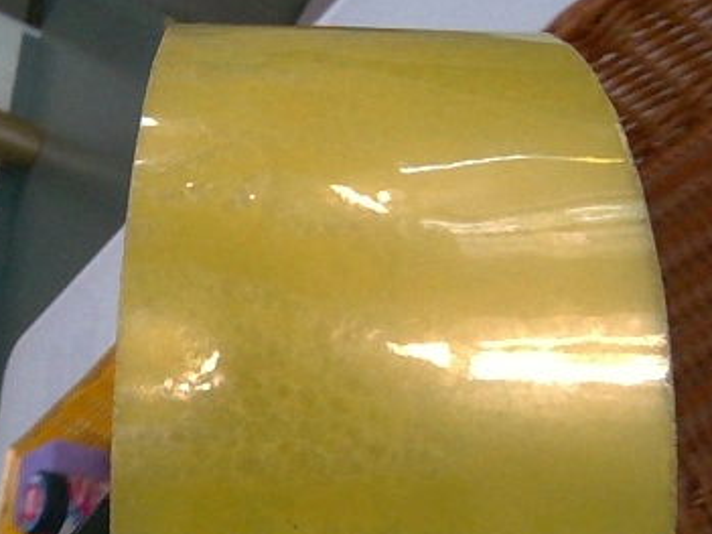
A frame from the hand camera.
The tape at (394, 413): less than 10 centimeters from camera? Answer: yes
So how far away from us is point (518, 124) in this picture? No need to be exact. Answer: 8 centimeters
Could you check if point (465, 114) is closer to the camera than 20 centimeters? Answer: yes
How far is the tape at (394, 413) away from point (597, 212)? No need to be exact. Answer: 3 centimeters
